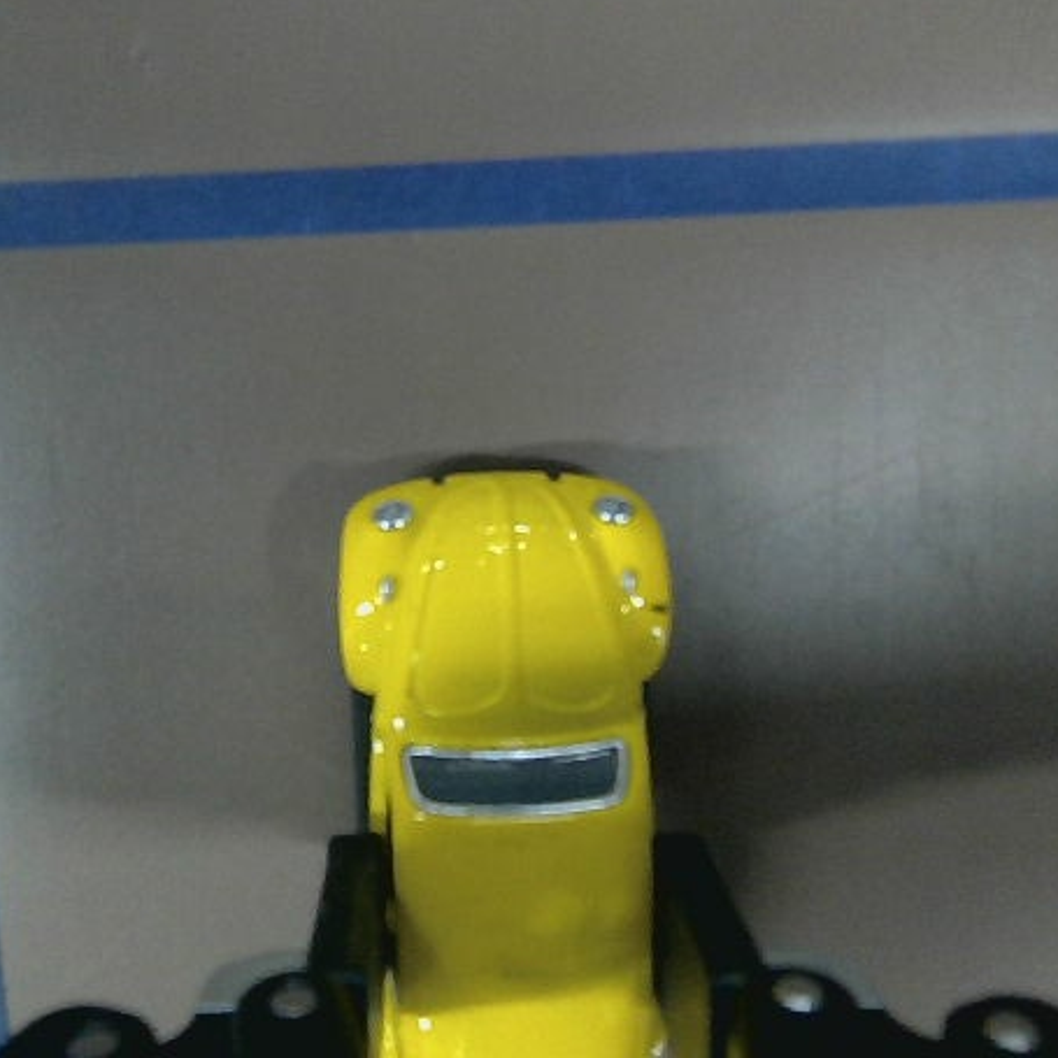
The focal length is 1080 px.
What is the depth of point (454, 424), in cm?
17.5
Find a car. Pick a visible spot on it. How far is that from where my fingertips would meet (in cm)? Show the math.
Where the fingertips would meet: pixel (526, 890), depth ≈ 16.0 cm
Car: pixel (501, 591), depth ≈ 14.5 cm
Ahead = object depth − fingertip depth = 14.5 − 16.0 = -1.5 cm
Right of the fingertips ≈ -0.5 cm
Down from the fingertips ≈ -4.6 cm
Straight-line distance = √(ahead² + right² + down²) = √((-1.5)² + (-0.5)² + (-4.6)²) = 4.9 cm
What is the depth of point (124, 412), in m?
0.174
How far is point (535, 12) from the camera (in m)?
0.167
